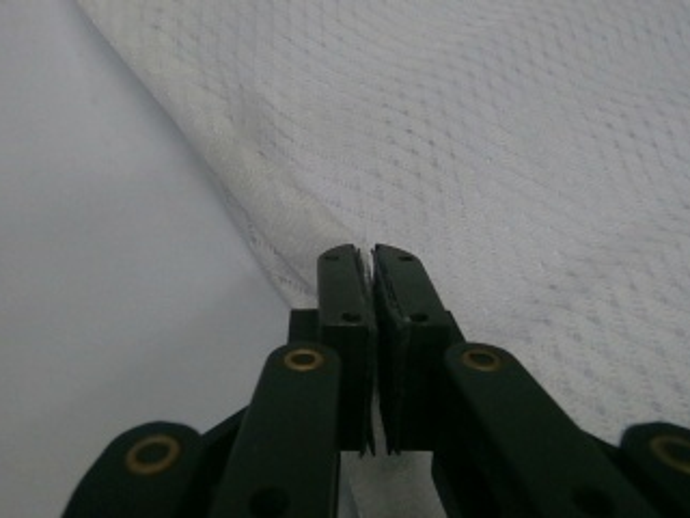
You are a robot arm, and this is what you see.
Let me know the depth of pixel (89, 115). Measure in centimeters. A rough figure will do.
Looking through the camera, pixel (89, 115) is about 14 centimeters away.
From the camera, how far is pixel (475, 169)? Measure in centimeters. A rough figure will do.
In this image, the depth of pixel (475, 169) is roughly 15 centimeters.
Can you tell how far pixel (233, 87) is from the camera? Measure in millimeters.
Seen from the camera, pixel (233, 87) lies at a depth of 147 millimeters.
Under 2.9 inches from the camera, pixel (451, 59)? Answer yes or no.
no
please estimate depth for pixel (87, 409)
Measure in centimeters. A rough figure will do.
The z-distance from the camera to pixel (87, 409) is 10 centimeters.
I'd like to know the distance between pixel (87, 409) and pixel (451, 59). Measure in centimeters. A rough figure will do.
The estimated distance from pixel (451, 59) to pixel (87, 409) is 15 centimeters.
